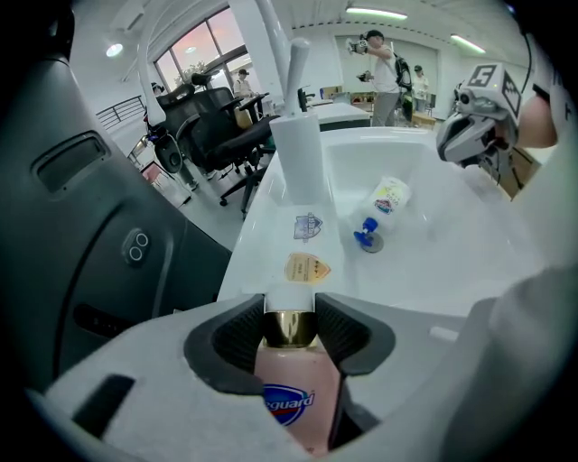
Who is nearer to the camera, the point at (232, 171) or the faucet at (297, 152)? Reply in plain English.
The nearer one is the faucet at (297, 152).
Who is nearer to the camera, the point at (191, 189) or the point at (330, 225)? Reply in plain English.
The nearer one is the point at (330, 225).
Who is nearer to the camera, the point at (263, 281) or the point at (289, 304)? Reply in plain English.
The nearer one is the point at (289, 304).
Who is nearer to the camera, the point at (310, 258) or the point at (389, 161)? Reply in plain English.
The nearer one is the point at (310, 258).
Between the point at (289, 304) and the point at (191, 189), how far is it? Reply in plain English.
It comes to 233.7 cm.
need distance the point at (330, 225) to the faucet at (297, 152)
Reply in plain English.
My estimate is 9.6 cm.
